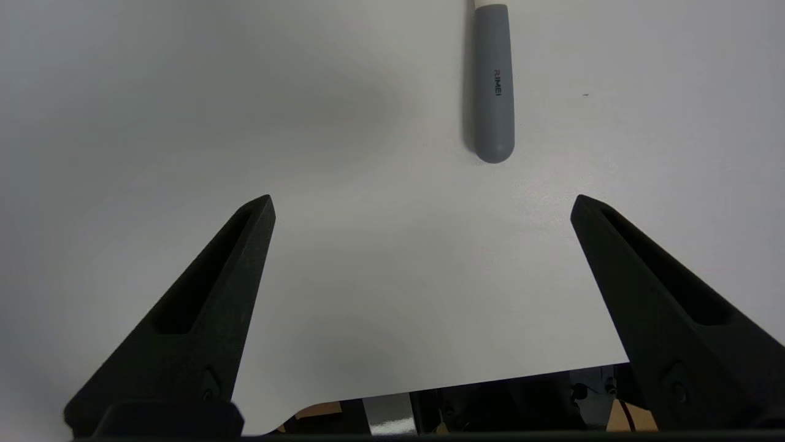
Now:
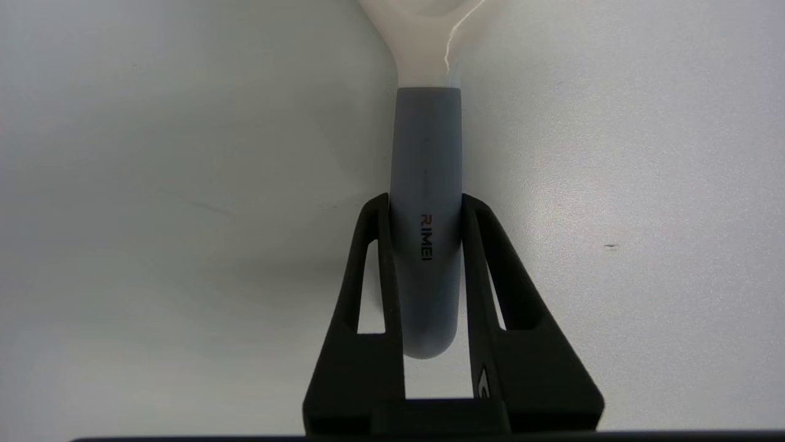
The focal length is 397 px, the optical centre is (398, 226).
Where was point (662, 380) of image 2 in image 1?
[623, 187]
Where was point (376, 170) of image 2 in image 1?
[455, 65]
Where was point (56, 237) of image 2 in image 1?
[273, 119]
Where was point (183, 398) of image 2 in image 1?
[337, 223]
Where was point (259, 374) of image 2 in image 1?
[385, 201]
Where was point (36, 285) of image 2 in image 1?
[258, 150]
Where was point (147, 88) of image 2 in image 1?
[334, 27]
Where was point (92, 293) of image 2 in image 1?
[290, 153]
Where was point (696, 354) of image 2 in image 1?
[640, 167]
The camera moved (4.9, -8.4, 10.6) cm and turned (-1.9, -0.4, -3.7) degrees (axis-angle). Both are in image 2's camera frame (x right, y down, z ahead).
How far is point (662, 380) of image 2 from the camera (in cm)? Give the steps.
Match in image 1: (623, 187)
Lens distortion: small
With the camera's turn undone = (623, 187) rotated by (1.9, 0.4, 3.7) degrees = (630, 188)
Shift in y = 188 - 380 = -192 px
Pixels from centre = 188 - 226 = -38 px
Depth = (focal length · move down - pixels from centre · move ahead) / shift = (397 · (-8.4) - (-38) · 10.6) / (-192) = (-3334.8 - (-402.8)) / (-192) = -2932 / (-192) = 15.3 cm
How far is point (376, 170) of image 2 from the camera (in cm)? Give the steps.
Match in image 1: (455, 65)
Lens distortion: small
With the camera's turn undone = (455, 65) rotated by (1.9, 0.4, 3.7) degrees = (470, 53)
Shift in y = 53 - 170 = -117 px
Pixels from centre = 53 - 226 = -173 px
Depth = (focal length · move down - pixels from centre · move ahead) / shift = (397 · (-8.4) - (-173) · 10.6) / (-117) = (-3334.8 - (-1833.8)) / (-117) = -1501 / (-117) = 12.8 cm
